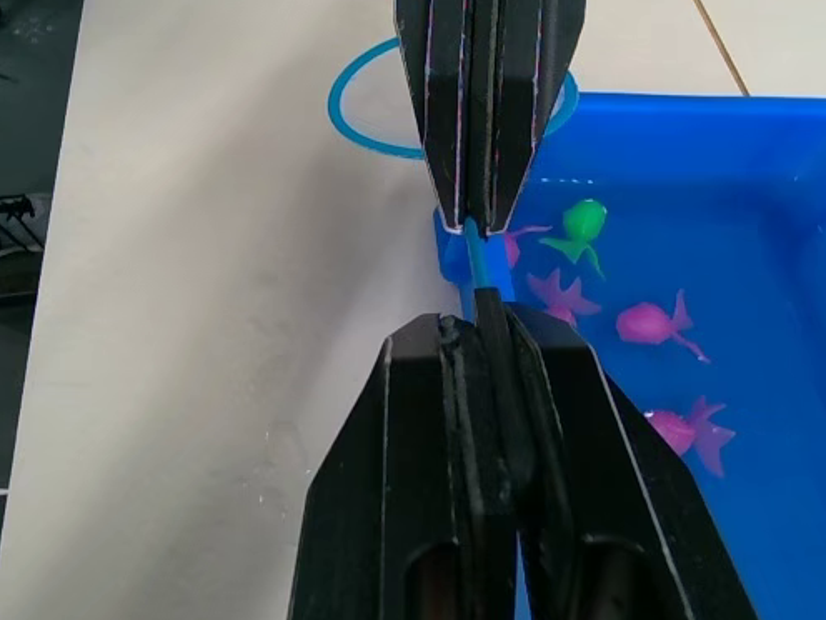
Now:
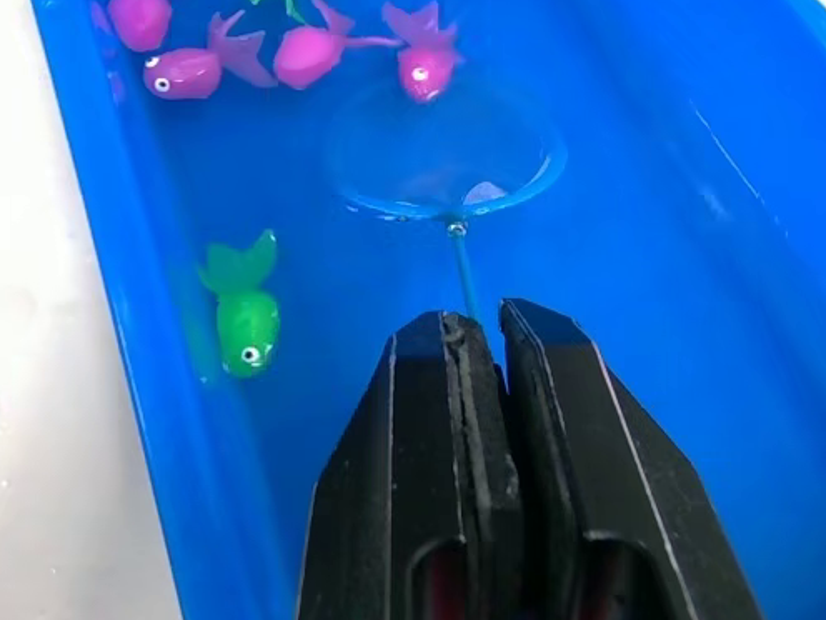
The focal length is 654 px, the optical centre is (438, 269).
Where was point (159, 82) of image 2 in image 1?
hidden
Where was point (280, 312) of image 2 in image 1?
hidden
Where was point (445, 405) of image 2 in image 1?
on the gripper
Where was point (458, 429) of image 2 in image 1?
on the gripper
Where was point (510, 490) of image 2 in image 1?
on the gripper
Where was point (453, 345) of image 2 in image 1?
on the gripper
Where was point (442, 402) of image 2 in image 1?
on the gripper
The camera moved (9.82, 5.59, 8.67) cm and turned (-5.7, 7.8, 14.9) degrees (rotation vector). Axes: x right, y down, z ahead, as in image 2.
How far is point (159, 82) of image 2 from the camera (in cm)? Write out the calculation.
Same point in image 1: hidden, so can't triangulate
Estimated depth ≈ 18.3 cm
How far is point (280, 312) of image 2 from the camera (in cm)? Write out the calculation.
Same point in image 1: hidden, so can't triangulate
Estimated depth ≈ 17.0 cm
